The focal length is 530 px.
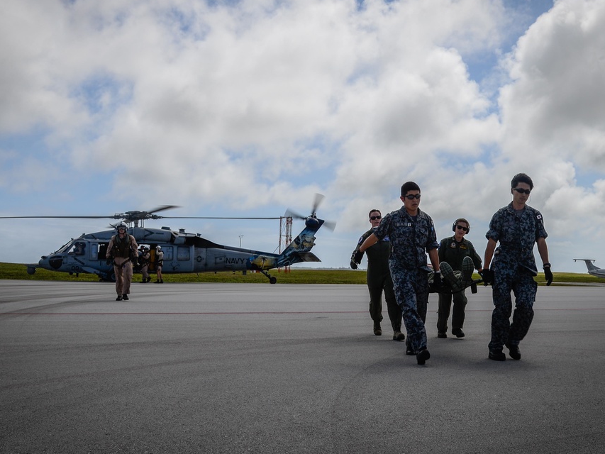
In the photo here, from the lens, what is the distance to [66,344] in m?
5.97

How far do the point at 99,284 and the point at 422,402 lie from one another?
23.0 m

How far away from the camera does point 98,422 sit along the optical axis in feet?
10.2

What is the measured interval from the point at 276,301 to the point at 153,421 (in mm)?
10883

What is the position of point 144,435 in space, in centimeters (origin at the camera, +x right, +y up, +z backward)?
(-86, -114, -287)

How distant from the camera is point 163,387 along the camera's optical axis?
13.0 feet

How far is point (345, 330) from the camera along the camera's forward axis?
779cm

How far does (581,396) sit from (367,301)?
36.6 ft

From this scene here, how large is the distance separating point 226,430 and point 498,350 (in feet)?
11.7

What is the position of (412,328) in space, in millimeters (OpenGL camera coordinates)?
(1123, -1040, -5365)

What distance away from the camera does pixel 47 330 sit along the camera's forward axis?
713cm

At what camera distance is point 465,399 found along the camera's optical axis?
12.3 feet

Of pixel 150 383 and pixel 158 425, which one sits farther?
pixel 150 383

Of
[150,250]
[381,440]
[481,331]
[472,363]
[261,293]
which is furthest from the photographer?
[150,250]

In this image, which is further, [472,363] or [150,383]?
[472,363]

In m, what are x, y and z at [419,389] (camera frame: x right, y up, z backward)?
(0.89, -1.24, -4.02)

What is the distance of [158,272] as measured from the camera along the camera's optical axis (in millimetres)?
27427

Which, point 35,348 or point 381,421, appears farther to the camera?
point 35,348

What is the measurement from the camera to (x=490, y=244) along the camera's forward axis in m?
5.74

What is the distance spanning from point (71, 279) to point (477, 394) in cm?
3473

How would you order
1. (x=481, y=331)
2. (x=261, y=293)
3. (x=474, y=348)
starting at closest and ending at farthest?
(x=474, y=348) < (x=481, y=331) < (x=261, y=293)

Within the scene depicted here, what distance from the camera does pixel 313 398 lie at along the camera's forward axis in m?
3.70

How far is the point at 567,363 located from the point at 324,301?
9529 mm
